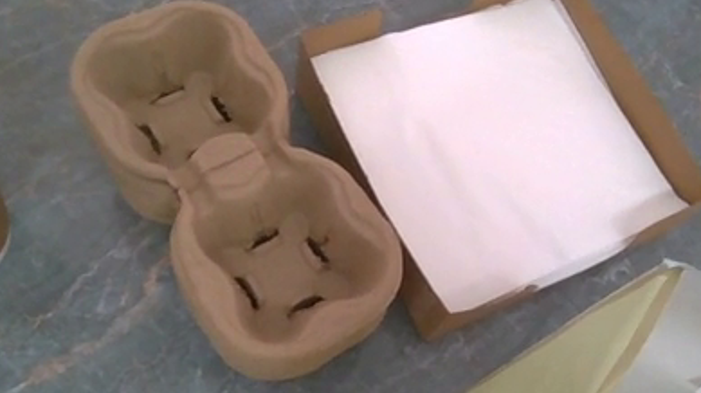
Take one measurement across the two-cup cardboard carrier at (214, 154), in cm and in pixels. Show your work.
True size: about 21.8 cm
Edge pixels: (123, 18), (343, 348)
Apparent size = sqrt((343 - 123)^2 + (348 - 18)^2) = 397 px
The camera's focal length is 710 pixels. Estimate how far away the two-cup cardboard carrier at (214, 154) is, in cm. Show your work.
Depth = focal length * true size / apparent size = 710 * 21.8 / 397 = 39.0 cm
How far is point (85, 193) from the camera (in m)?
0.450
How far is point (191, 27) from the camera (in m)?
0.403
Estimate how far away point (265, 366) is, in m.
0.351
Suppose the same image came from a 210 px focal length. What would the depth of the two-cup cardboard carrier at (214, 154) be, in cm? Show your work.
Depth = focal length * true size / apparent size = 210 * 21.8 / 397 = 11.5 cm
